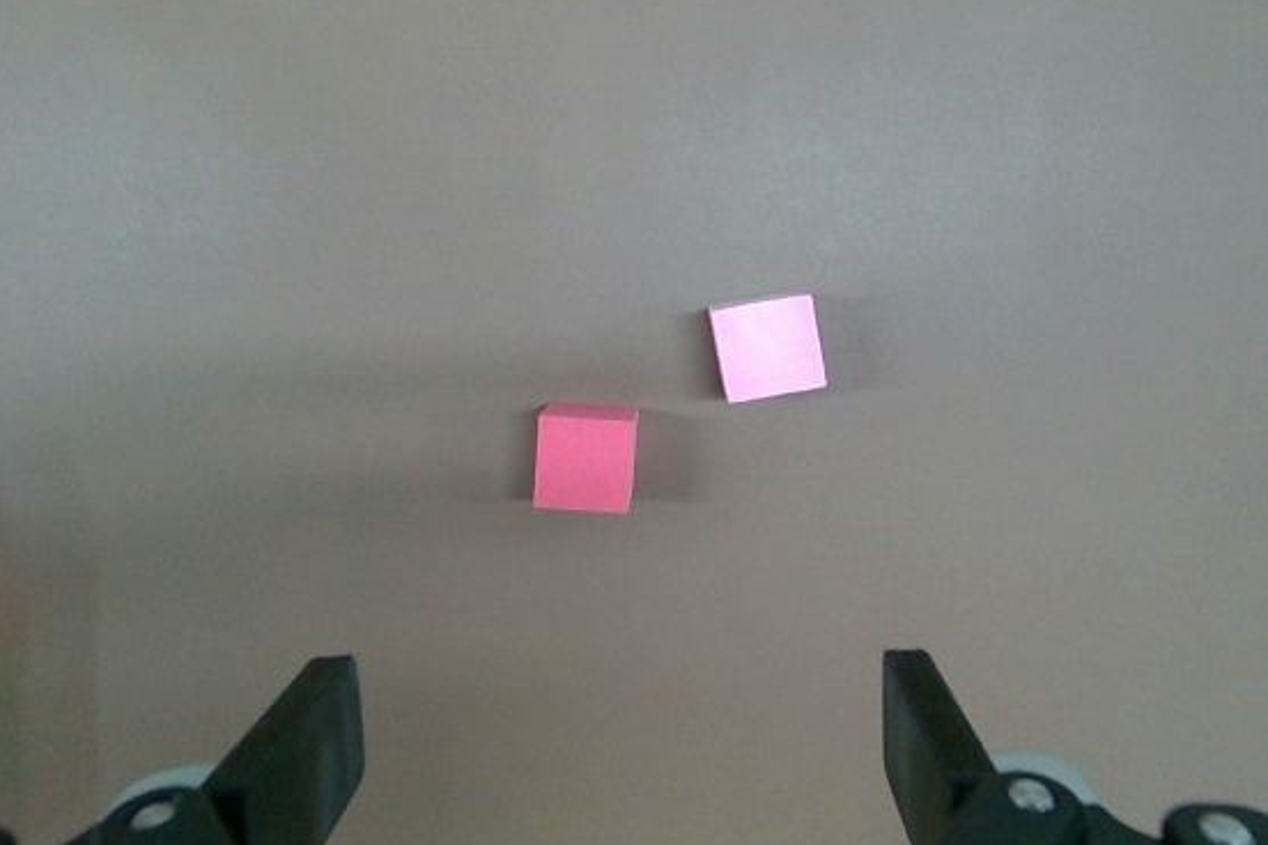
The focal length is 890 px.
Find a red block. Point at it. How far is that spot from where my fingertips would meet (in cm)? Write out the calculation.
Where the fingertips would meet: at (624, 664), depth ≈ 16.4 cm
Red block: at (586, 458), depth ≈ 55.9 cm
Ahead = object depth − fingertip depth = 55.9 − 16.4 = 39.5 cm
Right of the fingertips ≈ -5.0 cm
Down from the fingertips ≈ 1.4 cm
Straight-line distance = √(ahead² + right² + down²) = √(39.5² + (-5.0)² + 1.4²) = 39.8 cm
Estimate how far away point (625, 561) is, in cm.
62.4
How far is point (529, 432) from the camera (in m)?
0.617
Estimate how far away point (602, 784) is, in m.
0.639
